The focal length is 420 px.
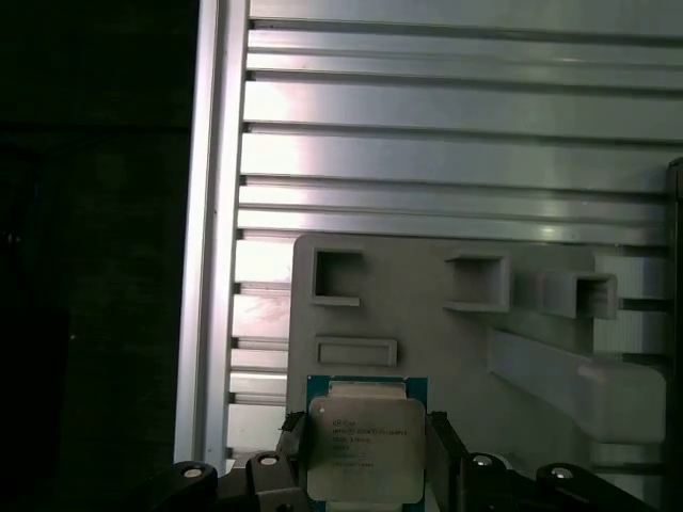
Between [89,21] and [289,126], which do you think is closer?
[289,126]

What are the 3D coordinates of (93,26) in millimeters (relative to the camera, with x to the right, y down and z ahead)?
(-680, -650, 1152)

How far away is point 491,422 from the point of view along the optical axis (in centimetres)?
29.8

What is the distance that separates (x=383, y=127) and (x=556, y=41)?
14.6cm

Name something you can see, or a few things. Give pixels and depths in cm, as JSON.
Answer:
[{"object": "grey plastic tray", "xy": [427, 309], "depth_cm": 30.1}, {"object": "cpu", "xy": [363, 453], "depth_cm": 15.3}]

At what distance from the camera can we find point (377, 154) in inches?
12.30

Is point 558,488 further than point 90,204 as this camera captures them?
No

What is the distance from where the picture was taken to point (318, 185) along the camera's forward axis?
313 millimetres

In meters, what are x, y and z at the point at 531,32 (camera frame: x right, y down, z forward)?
(0.144, -0.173, 0.315)

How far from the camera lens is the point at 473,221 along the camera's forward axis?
31.1cm

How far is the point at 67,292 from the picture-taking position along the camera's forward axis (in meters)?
1.129

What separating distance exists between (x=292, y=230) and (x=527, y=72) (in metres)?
0.212

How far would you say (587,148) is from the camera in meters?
0.312

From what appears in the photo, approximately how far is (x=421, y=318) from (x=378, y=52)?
0.199 m

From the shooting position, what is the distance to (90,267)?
113.0 cm

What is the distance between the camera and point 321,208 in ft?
1.028

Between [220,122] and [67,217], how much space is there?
1.050 m

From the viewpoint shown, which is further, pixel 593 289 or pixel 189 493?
pixel 593 289
